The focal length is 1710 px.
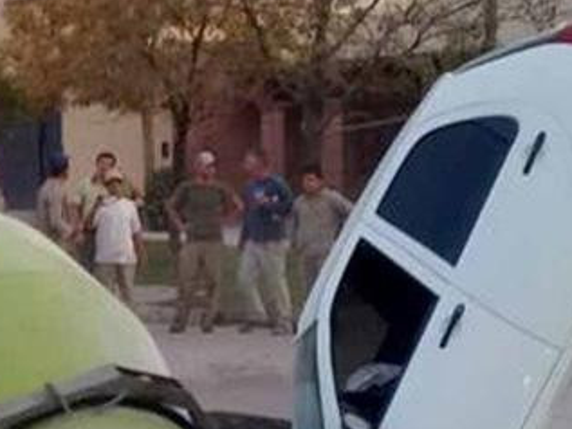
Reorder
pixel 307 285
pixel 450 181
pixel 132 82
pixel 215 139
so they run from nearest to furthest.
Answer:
pixel 450 181
pixel 307 285
pixel 132 82
pixel 215 139

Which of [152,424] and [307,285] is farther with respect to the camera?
[307,285]

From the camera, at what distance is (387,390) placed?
7037 mm

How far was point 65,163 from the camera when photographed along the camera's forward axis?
1670 centimetres

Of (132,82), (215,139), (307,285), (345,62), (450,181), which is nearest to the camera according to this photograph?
(450,181)

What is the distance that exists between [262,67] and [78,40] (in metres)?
6.37

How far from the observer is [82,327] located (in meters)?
7.73

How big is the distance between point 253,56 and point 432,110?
50.2 feet

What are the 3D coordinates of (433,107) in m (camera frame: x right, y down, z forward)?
(0.62, -0.45, 7.28)

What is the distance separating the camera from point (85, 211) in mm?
16275

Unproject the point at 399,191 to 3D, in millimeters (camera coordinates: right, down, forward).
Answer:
(472, -94, 7203)

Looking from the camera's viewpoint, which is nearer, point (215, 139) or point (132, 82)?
point (132, 82)

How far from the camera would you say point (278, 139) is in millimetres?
36406

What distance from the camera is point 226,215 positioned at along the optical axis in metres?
16.5

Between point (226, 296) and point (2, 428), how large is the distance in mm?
10738

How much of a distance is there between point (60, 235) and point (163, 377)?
8.76m

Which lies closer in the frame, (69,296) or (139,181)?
(69,296)

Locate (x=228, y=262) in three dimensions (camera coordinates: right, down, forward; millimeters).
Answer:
(-623, 516, 18474)

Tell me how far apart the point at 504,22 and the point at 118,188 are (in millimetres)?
9829

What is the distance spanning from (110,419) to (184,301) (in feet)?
29.6

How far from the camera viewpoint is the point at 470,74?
285 inches

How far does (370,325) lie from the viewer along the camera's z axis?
7.34m

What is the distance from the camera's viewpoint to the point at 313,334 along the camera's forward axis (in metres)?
7.34
